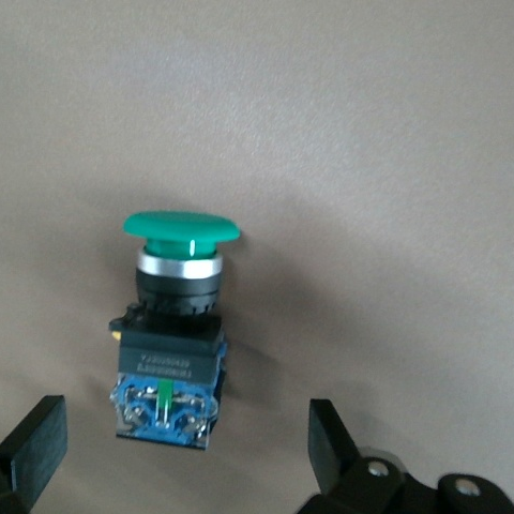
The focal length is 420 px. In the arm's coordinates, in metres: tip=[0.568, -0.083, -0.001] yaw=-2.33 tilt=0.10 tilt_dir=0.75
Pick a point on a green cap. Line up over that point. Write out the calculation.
Green cap: at (179, 235)
Spot straight below the gripper: (191, 409)
Gap right in the image ≈ 0.001 m
Gap up in the image ≈ 0.070 m
Image right, in the arm's axes = (cos(yaw), sin(yaw)) = (cos(-2.33), sin(-2.33)) = (-0.688, -0.725)
Image up, in the arm's axes = (-sin(yaw), cos(yaw)) = (0.725, -0.688)
Move = gap right × image right + gap up × image up = 0.001 × (-0.688, -0.725) + 0.070 × (0.725, -0.688) = (0.050, -0.049) m
New position = tip + move = (0.568, -0.083) + (0.050, -0.049) = (0.618, -0.132) m
Length of the move = √(0.050² + (-0.049)²) = 0.070 m
Already lined up (within 0.02 m)? 0.070 ≥ 0.02, so no
